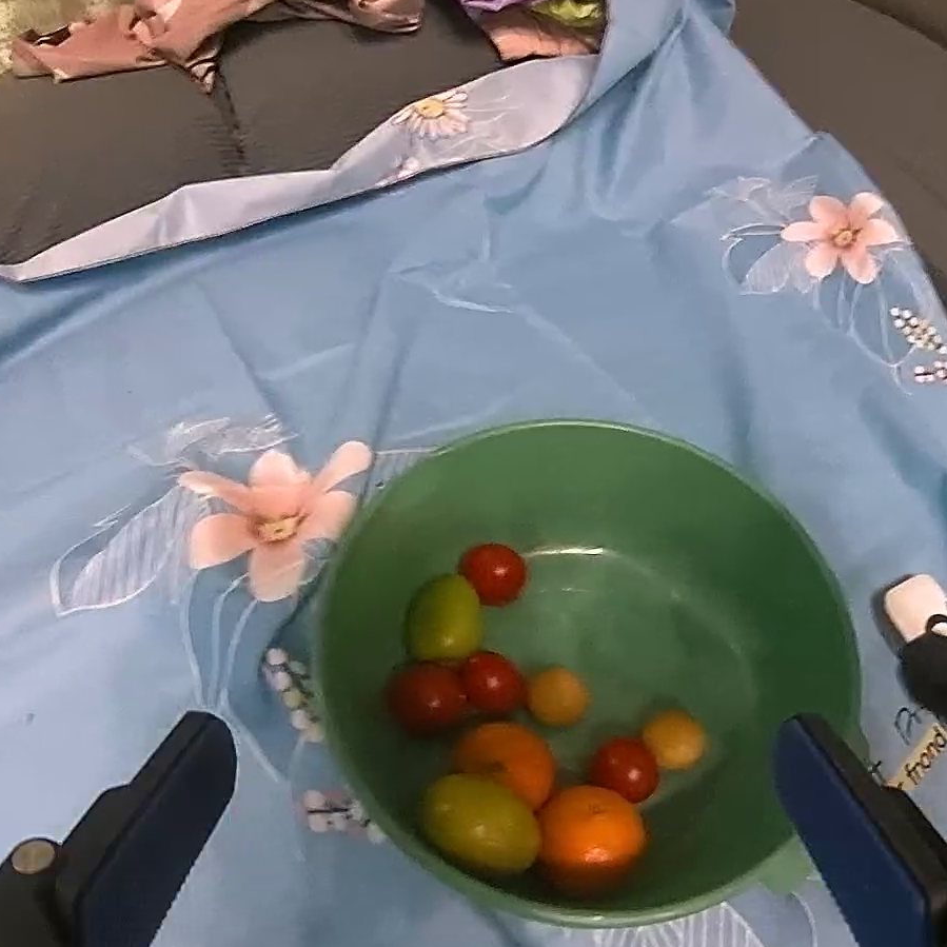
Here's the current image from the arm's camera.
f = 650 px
The distance from the camera to the green fruit near (442, 624) comes out to 27.3 cm.
Measured from the camera, the farther of the tan round fruit near (676, 737) and the tomato near (489, 566) is the tomato.
Measured from the camera, the green bowl is 30.9 cm away.
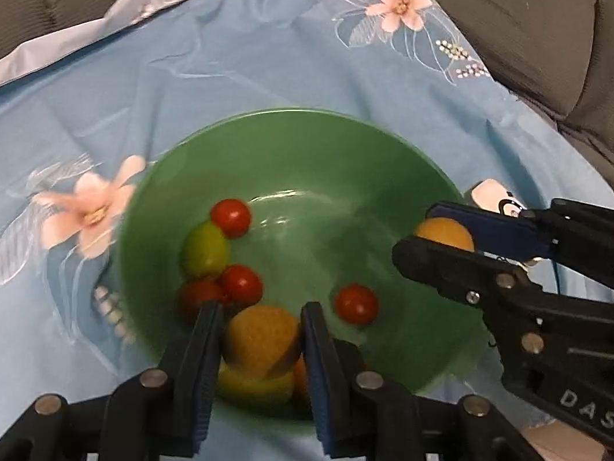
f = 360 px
The distance from the camera to the green bowl comes out to 27.2 cm.
Measured from the camera, the farther of the small round brownish-yellow fruit near (443, 229) and the green fruit near (206, 250) is the green fruit.
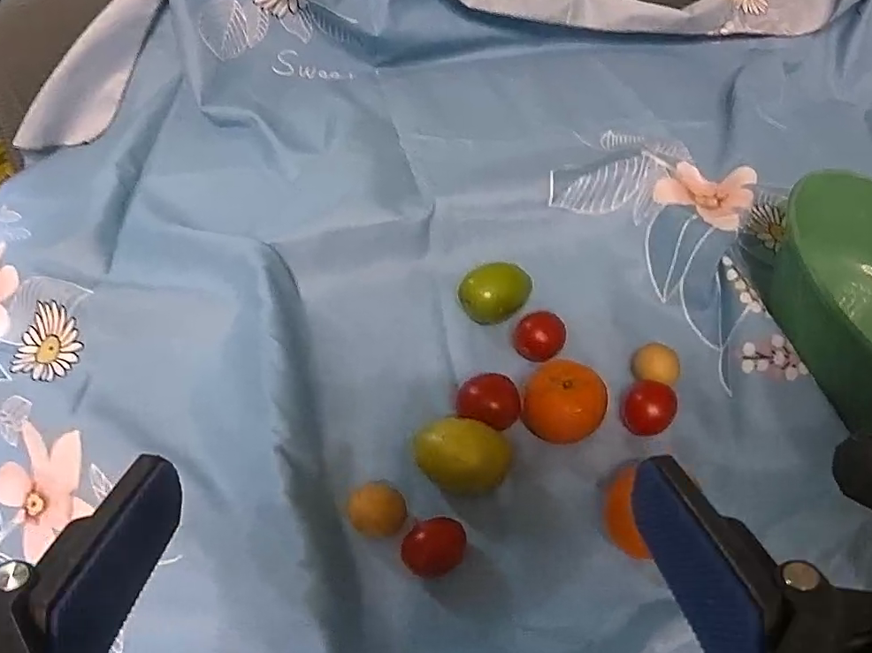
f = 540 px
The distance from the camera to the green fruit near (462, 456) comes out to 23.3 cm.
Measured from the camera, the farther of the red tomato near (433, 548) and the blue flowered cloth is the blue flowered cloth.
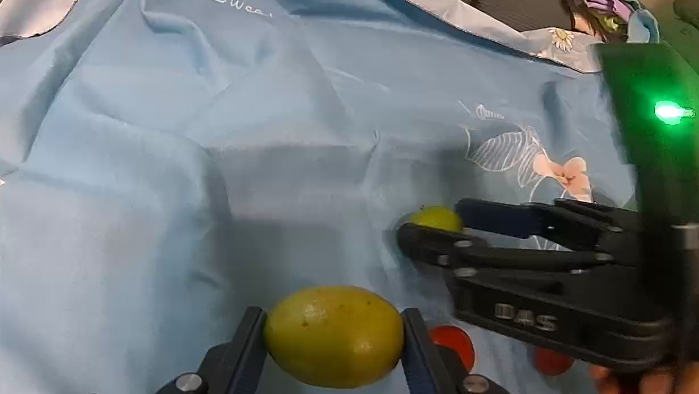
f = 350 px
The distance from the camera to the red fruit near (448, 335) comes out to 15.7 cm.
Measured from the camera, the farther of the yellow-green fruit near (328, 335) and the soft blue cloth near (224, 135) is the soft blue cloth.
